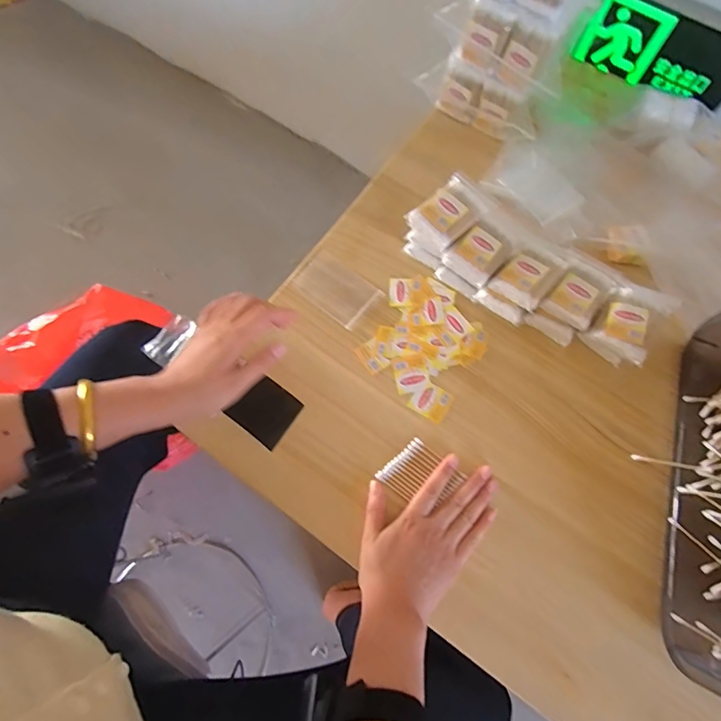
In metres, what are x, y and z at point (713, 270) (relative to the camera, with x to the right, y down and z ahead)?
(0.421, -0.108, 0.536)

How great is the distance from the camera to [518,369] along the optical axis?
0.530 meters

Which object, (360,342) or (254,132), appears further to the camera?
(254,132)

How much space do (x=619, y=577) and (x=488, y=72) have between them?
1.990ft

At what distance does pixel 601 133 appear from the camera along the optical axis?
619mm

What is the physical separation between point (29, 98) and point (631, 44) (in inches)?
61.18

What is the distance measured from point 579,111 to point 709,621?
0.645 m

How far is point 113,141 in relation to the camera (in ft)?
3.971

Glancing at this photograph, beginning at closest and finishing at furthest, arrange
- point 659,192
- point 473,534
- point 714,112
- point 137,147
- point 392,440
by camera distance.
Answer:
1. point 473,534
2. point 392,440
3. point 659,192
4. point 714,112
5. point 137,147

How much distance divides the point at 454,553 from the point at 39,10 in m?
2.008

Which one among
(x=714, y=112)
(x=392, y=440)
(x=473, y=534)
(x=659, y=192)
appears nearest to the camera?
(x=473, y=534)

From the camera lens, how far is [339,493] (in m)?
0.490

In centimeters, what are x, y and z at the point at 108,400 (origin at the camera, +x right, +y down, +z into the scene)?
(-21.0, 3.3, 37.6)

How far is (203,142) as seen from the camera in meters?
1.235

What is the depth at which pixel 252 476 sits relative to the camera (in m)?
0.496

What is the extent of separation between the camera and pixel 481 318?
54.8cm

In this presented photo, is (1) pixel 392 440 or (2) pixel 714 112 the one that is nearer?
(1) pixel 392 440

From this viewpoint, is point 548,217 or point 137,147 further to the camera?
point 137,147

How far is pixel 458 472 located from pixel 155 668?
38.1 centimetres

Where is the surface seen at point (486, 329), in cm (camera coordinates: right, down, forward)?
(15.2, -3.7, 54.4)

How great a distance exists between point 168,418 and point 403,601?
0.264 meters

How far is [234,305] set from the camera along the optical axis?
438 millimetres

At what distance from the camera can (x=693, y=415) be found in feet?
1.637
